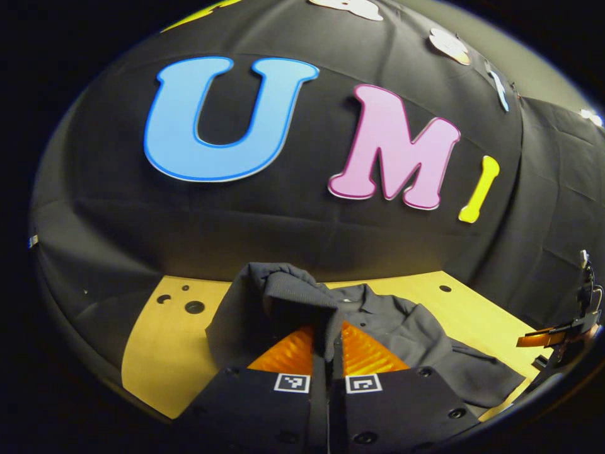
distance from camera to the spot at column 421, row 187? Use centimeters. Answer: ~44.1 cm
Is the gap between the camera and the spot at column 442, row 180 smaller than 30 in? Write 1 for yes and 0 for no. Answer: 1
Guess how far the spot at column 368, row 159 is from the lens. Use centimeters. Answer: ~38.7 cm
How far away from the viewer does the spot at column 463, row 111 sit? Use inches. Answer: ~13.9 in
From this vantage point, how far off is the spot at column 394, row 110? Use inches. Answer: ~13.3 in
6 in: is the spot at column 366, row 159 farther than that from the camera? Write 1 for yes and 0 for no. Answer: 1
